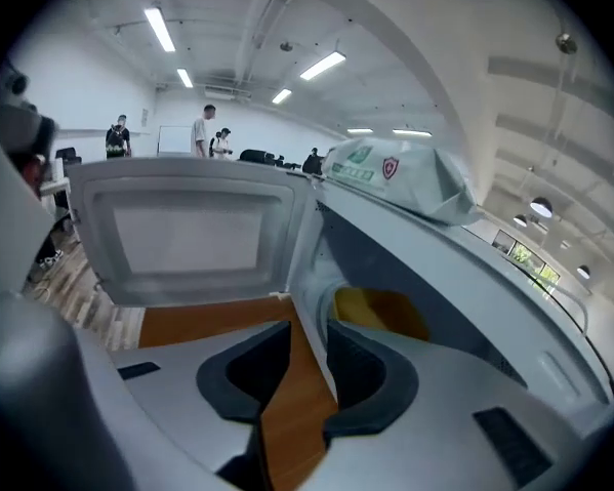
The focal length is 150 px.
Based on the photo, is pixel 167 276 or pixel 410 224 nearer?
pixel 410 224

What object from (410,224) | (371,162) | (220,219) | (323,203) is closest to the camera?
(410,224)

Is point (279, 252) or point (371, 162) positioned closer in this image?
point (371, 162)

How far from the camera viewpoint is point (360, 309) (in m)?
0.258

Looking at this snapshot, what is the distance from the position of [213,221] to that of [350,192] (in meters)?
0.179

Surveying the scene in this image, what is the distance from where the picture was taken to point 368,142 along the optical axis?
14.2 centimetres

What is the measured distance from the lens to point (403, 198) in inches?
4.18

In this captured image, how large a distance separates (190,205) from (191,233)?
0.133 ft

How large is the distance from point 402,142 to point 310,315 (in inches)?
10.81

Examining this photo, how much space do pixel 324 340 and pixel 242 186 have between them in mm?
253

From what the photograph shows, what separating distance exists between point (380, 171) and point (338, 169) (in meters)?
0.063

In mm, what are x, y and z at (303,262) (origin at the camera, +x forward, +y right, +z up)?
(296, -6, -33)

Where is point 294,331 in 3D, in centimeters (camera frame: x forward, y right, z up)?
(26.3, -2.3, -15.8)

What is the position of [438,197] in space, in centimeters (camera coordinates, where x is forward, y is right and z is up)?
(8.9, 9.5, 3.5)

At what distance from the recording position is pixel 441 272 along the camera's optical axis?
0.075m

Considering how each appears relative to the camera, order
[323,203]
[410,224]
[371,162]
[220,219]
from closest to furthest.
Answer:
[410,224] → [371,162] → [220,219] → [323,203]

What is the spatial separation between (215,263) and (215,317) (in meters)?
0.104

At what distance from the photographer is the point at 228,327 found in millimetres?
238

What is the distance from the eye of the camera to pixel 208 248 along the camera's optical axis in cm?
21.1

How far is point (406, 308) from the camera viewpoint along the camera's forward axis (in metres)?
0.246

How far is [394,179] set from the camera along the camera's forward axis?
0.112 m

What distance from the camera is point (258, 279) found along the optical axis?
0.283m

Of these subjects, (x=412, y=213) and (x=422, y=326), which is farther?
(x=422, y=326)
